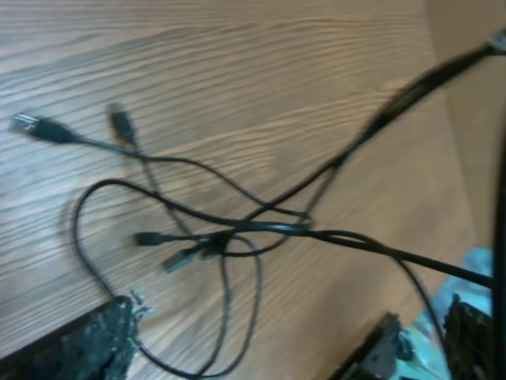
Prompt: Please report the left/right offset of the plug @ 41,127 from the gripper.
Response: 21.0 centimetres left

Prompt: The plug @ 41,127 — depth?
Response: 28.5 centimetres

